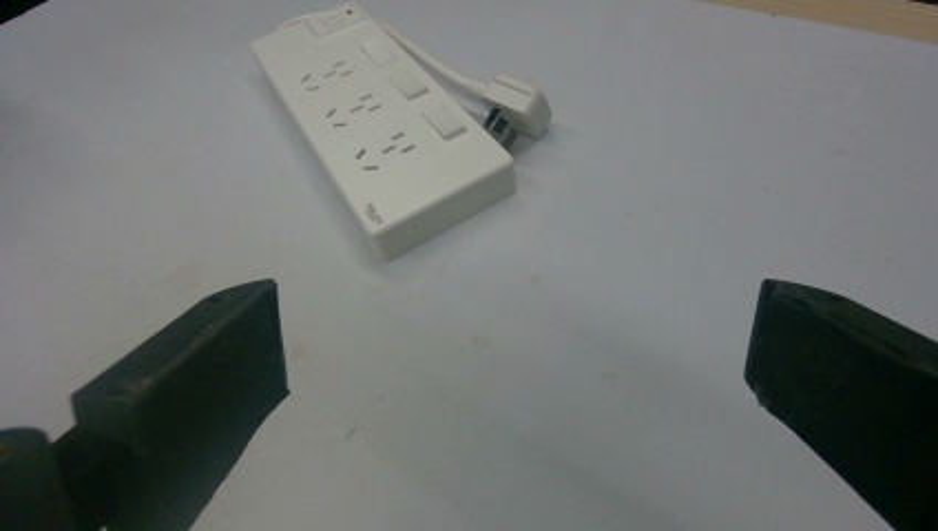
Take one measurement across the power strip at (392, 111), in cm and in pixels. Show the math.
Physical size ≈ 8.4 cm
Opposite edges: (320, 156), (436, 85)
Size in pixels = sqrt((436 - 320)^2 + (156 - 85)^2) = 136 px
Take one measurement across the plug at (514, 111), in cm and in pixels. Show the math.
Physical size ≈ 4.3 cm
Opposite edges: (488, 84), (539, 136)
Size in pixels = sqrt((539 - 488)^2 + (136 - 84)^2) = 73 px
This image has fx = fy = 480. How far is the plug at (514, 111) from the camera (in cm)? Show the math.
Depth = focal length * physical size / size in pixels = 480 * 4.3 / 73 = 28.3 cm
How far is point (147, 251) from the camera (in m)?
0.278
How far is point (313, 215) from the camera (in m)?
0.282
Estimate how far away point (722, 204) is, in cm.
25.8
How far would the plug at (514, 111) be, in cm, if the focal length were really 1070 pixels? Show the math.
Depth = focal length * physical size / size in pixels = 1070 * 4.3 / 73 = 63.0 cm
